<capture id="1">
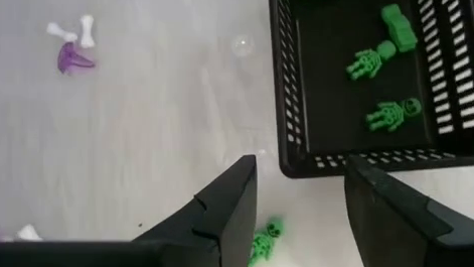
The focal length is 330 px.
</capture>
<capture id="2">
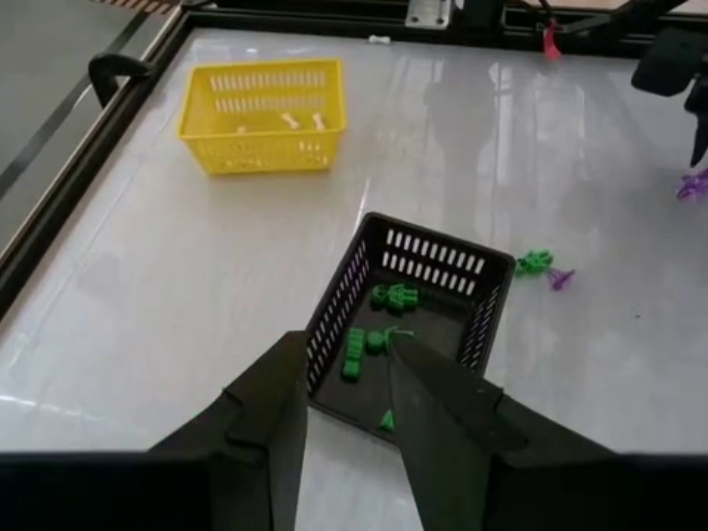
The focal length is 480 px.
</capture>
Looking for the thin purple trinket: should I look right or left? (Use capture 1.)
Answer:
left
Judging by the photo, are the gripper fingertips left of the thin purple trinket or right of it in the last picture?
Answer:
left
